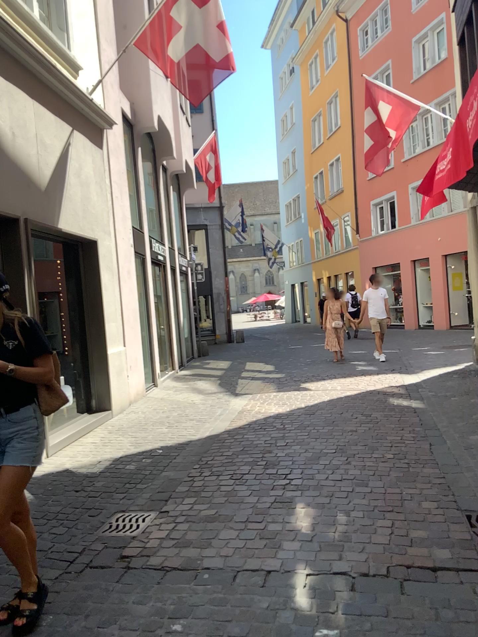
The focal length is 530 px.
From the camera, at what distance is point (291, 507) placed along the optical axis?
353 cm

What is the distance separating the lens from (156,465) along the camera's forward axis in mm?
4723

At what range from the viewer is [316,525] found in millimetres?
3240

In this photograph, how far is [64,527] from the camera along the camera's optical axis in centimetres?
351

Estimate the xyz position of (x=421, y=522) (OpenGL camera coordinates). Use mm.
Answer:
(1108, -1262, -3238)

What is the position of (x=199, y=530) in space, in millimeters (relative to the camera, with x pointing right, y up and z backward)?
(-255, -1336, -3307)

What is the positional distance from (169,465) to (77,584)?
1.92 metres

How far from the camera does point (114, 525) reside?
11.5 ft

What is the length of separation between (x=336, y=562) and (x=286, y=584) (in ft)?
1.09

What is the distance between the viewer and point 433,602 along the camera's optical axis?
2371 millimetres

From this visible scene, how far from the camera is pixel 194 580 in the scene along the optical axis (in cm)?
271

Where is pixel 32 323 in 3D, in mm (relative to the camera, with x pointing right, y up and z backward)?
(-1013, -33, -2578)

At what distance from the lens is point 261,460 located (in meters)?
4.59

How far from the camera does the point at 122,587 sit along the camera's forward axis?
2715mm
